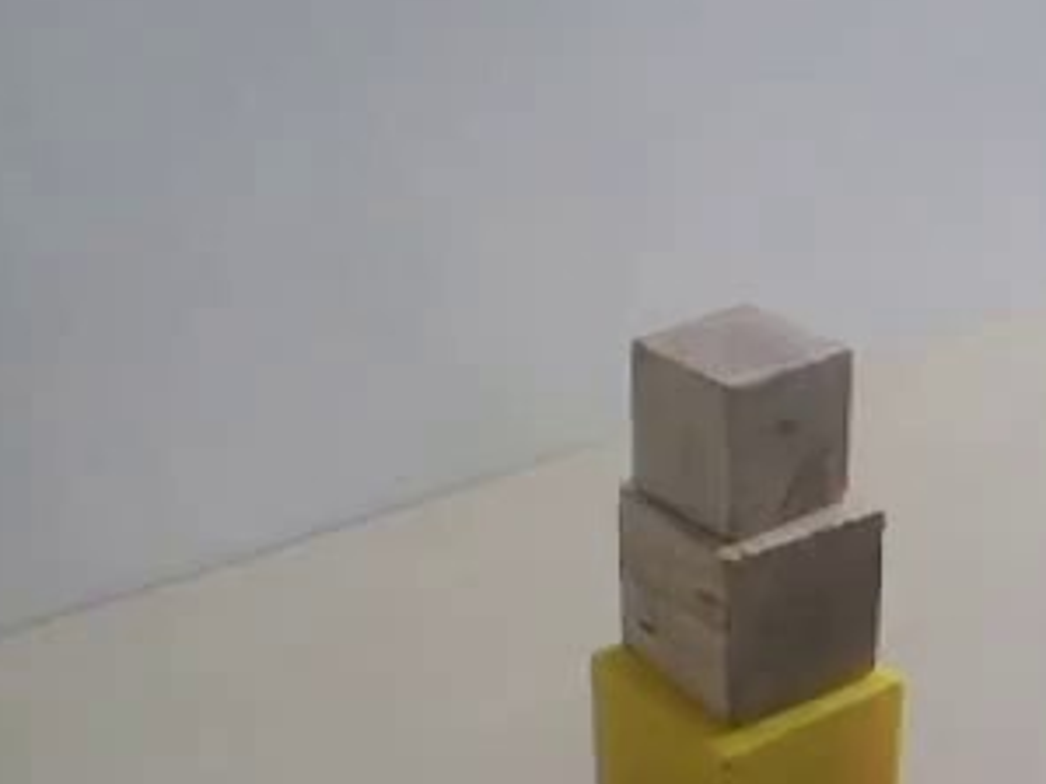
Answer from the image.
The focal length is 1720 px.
**Question:** If I poke the small wood cube located at (736, 393) on its right side, will it slide toward the centre of the photo?
**Answer:** Yes.

**Question:** If a grasp were aimed at the exact centre of this view, on which side of the small wood cube located at (736, 393) would the gripper close, left or right?
**Answer:** Left.

